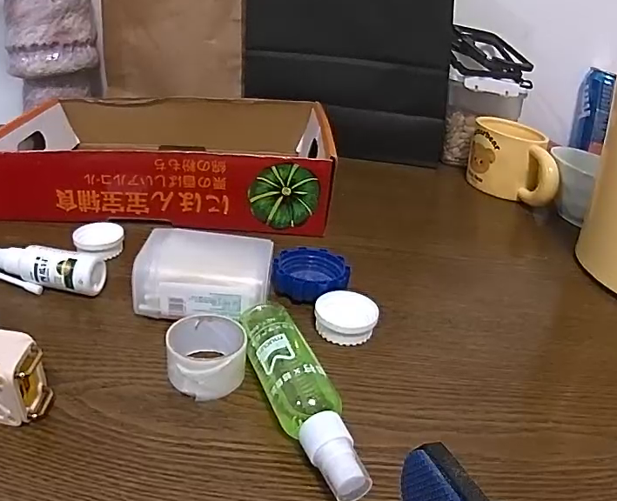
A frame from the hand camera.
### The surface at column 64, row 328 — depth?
About 31.0 cm from the camera.

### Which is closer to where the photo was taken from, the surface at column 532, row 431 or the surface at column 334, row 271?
The surface at column 532, row 431 is closer.

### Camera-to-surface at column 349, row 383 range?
Roughly 29.8 cm.

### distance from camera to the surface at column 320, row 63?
Looks like 62.5 cm.

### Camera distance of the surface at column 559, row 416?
It's roughly 28.8 cm from the lens.

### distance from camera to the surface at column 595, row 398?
That's 30.5 cm.

